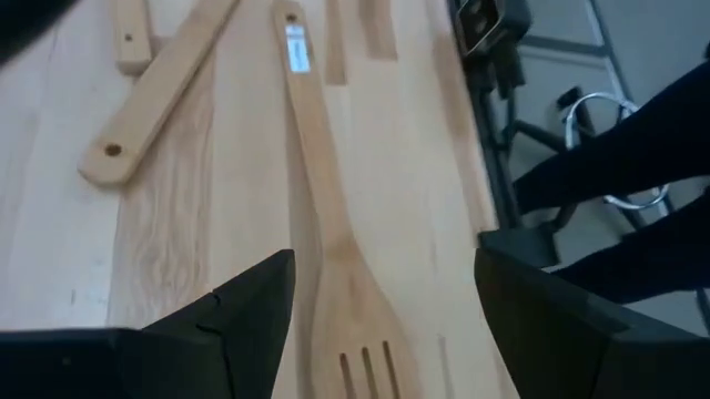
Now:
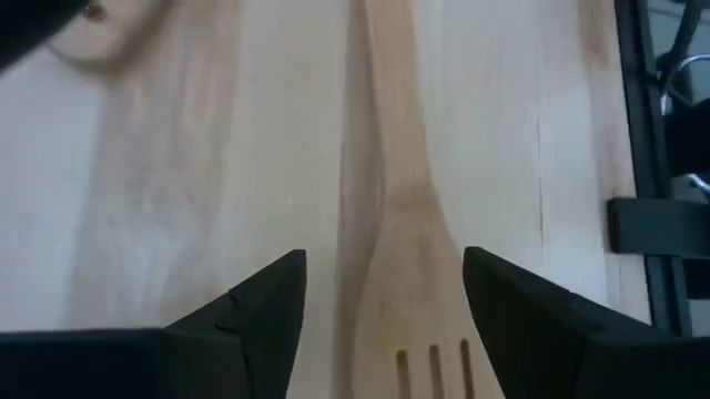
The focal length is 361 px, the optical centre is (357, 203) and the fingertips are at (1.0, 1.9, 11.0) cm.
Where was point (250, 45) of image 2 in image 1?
[220, 155]
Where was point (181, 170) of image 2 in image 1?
[177, 249]
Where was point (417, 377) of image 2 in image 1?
[355, 370]
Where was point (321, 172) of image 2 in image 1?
[277, 239]
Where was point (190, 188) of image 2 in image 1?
[184, 262]
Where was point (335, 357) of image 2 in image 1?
[299, 366]
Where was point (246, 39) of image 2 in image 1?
[217, 150]
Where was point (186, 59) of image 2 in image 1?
[176, 169]
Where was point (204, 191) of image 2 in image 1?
[195, 263]
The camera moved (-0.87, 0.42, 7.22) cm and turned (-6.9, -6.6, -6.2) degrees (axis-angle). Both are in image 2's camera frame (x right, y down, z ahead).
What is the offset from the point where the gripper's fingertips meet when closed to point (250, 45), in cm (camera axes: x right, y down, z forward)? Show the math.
Match in image 1: (220, 155)
Lens distortion: small
Without the rotation = (220, 155) rotated by (6.9, 6.6, 6.2) degrees = (271, 100)
Shift in y = 100 - 45 = 55 px
Pixels from centre = 100 - 203 = -103 px
Depth = (focal length * move down - pixels from centre * move ahead) / shift = (361 * 0.42 - (-103) * 7.22) / 55 = (151.62 - (-743.66)) / 55 = 895.28 / 55 = 16.3 cm
Right of the camera = (x - centre x) * depth / focal length = (250 - 357) * 16.3 / 361 = -4.8 cm
Down from the camera = (y - centre y) * depth / focal length = (45 - 203) * 16.3 / 361 = -7.1 cm
Offset = (right, down, depth) - fingertips = (-4.8, -7.1, 16.3) - (1.0, 1.9, 11.0) = (-5.8, -9.0, 5.3) cm
Is that point where the fingertips would close? no
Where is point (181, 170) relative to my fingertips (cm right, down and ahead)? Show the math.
Match in image 1: (177, 249)
Lens distortion: small
Without the rotation = (177, 249) rotated by (6.9, 6.6, 6.2) degrees = (226, 188)
Shift in x = 226 - 181 = 45 px
Pixels from centre = 226 - 357 = -131 px
Depth = (focal length * move right - pixels from centre * move ahead) / shift = (361 * (-0.87) - (-131) * 7.22) / 45 = (-314.07 - (-945.82)) / 45 = 631.75 / 45 = 14.0 cm
Right of the camera = (x - centre x) * depth / focal length = (181 - 357) * 14.0 / 361 = -6.8 cm
Down from the camera = (y - centre y) * depth / focal length = (170 - 203) * 14.0 / 361 = -1.3 cm
Offset = (right, down, depth) - fingertips = (-6.8, -1.3, 14.0) - (1.0, 1.9, 11.0) = (-7.8, -3.2, 3.0) cm
Is that point where the fingertips would close? no
